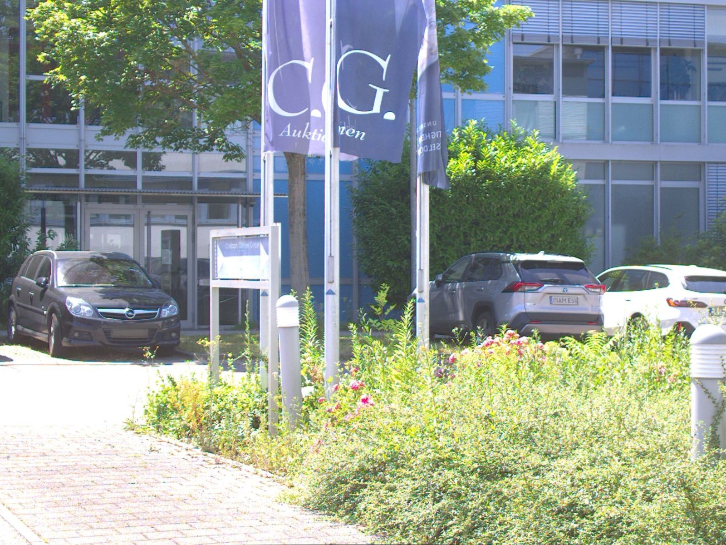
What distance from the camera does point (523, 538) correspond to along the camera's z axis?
23.1ft

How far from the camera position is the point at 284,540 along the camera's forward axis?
8.09 metres

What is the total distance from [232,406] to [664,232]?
24.8m

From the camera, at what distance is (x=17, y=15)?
35641 millimetres

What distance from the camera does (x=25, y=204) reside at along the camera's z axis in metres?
27.6

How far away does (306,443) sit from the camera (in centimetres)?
1043

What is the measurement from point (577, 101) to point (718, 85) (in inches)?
139

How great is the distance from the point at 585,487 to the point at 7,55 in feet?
101

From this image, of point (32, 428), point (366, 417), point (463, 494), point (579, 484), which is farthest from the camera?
point (32, 428)

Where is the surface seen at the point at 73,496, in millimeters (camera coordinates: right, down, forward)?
(-1759, 1350, 9446)

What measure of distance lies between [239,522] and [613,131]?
28.0 meters

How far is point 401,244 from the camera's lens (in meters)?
30.4

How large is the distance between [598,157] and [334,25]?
74.6ft

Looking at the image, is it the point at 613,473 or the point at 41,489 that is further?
the point at 41,489

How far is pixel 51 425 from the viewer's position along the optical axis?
46.2 feet

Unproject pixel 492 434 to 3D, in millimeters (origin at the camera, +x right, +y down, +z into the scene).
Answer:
(670, 836, 8078)

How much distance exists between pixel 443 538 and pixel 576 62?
93.6ft

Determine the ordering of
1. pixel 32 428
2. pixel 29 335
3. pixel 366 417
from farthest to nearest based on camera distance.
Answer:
pixel 29 335 > pixel 32 428 > pixel 366 417

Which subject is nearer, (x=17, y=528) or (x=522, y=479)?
(x=522, y=479)

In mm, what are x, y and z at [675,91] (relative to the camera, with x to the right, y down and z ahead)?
(7203, -4145, 35841)

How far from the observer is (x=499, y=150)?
30330mm

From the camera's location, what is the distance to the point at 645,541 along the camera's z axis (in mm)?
6363

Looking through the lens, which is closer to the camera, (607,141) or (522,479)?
(522,479)
